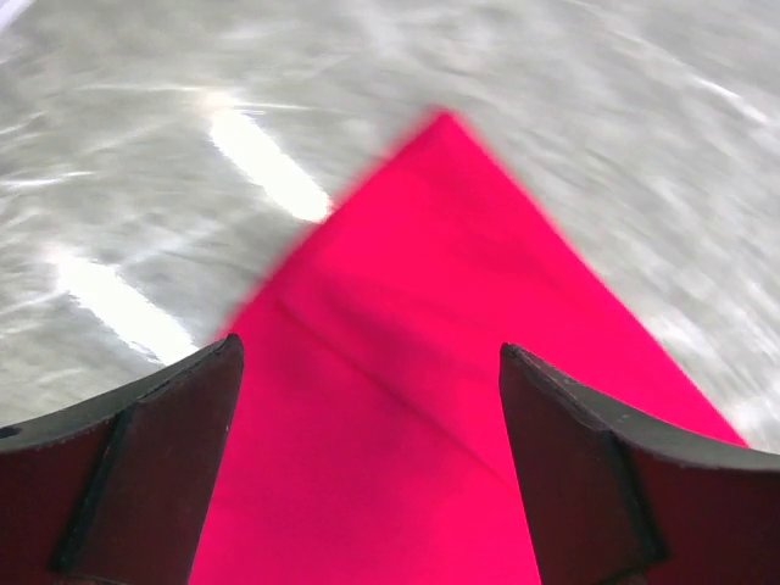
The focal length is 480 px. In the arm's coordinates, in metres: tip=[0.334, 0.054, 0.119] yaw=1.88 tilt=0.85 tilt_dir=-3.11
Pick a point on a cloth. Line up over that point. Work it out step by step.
Cloth: at (367, 474)
Spot straight below the gripper: (321, 316)
Error right in the picture ≈ 0.026 m
Error up in the picture ≈ -0.090 m
Picture right, in the arm's axes = (cos(yaw), sin(yaw)) = (cos(1.88), sin(1.88)) = (-0.304, 0.953)
Picture up, in the arm's axes = (-sin(yaw), cos(yaw)) = (-0.953, -0.304)
Move = error right * picture right + error up * picture up = 0.026 * (-0.304, 0.953) + (-0.090) * (-0.953, -0.304) = (0.078, 0.052) m
New position = tip + move = (0.334, 0.054) + (0.078, 0.052) = (0.412, 0.106) m
Distance to move = sqrt(0.078^2 + 0.052^2) = 0.094 m
Lined up already (within 0.02 m)? 0.094 >= 0.02, so no
